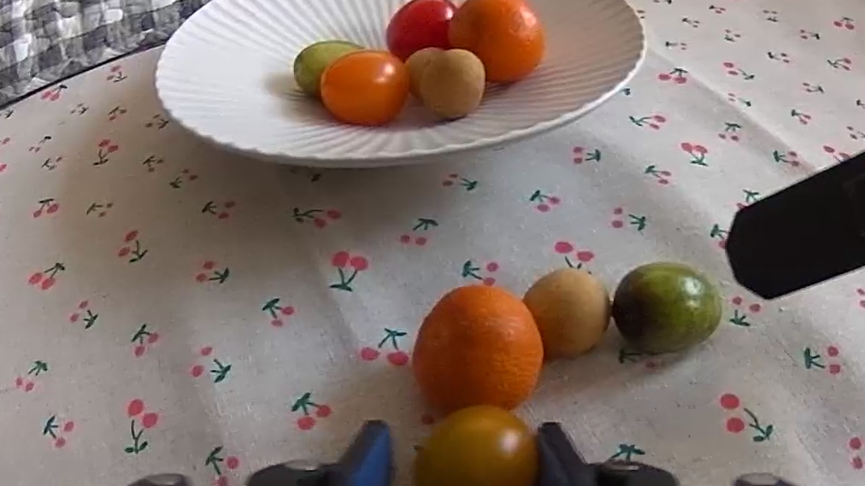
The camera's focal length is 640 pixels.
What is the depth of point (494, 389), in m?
0.16
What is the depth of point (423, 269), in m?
0.21
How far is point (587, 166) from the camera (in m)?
0.25
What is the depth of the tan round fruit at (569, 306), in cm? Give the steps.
Physical span ≈ 2.5 cm
Edge pixels: (555, 270), (587, 352)
Apparent span = √((587 − 555)² + (352 − 270)²) = 88 px
Depth = focal length × physical span / apparent span = 640 × 2.5 / 88 = 18.2 cm
